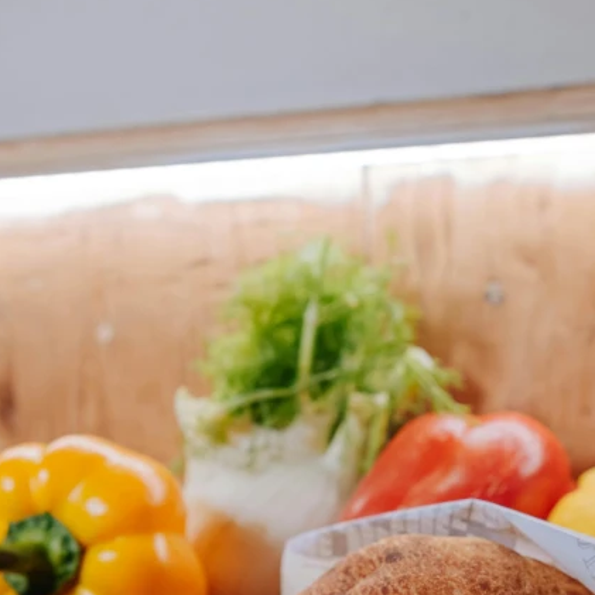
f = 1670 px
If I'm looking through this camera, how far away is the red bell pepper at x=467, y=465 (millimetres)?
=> 752 mm
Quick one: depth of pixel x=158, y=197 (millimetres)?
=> 880 mm
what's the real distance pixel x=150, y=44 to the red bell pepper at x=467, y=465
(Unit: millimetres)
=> 267 mm
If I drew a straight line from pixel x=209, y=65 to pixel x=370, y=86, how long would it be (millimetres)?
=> 85 mm
